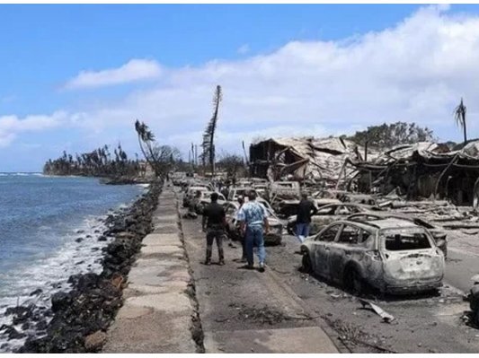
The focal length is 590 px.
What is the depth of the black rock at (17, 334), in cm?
1191.4
